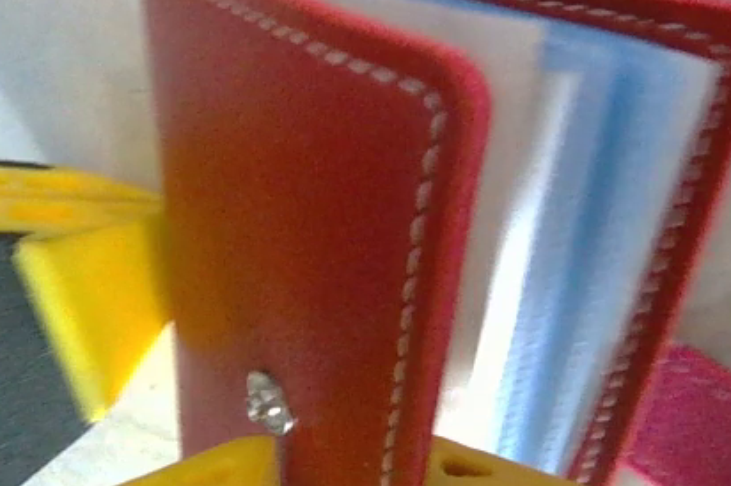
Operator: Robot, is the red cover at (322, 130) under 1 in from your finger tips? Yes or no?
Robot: no
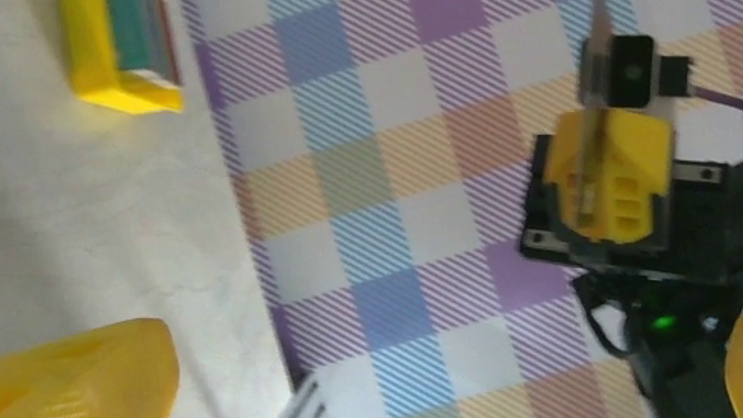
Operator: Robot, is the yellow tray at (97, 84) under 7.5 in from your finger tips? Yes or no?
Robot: no
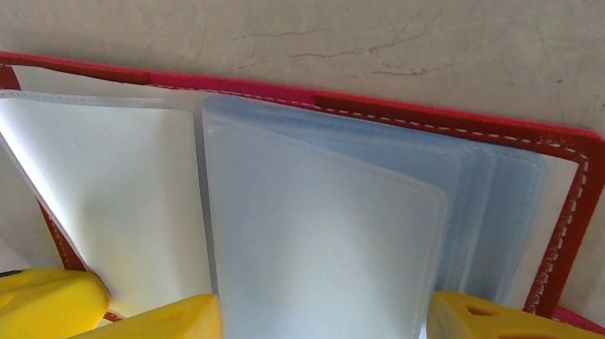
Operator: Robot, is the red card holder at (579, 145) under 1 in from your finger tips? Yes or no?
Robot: no
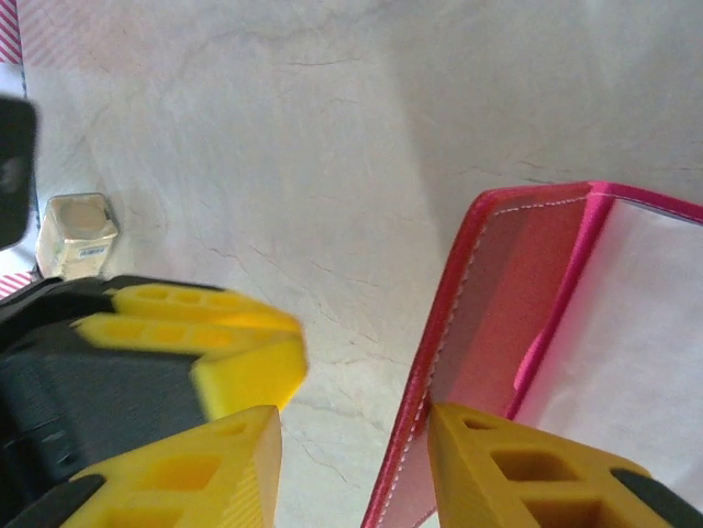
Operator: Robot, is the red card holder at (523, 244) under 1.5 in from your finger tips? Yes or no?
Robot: no
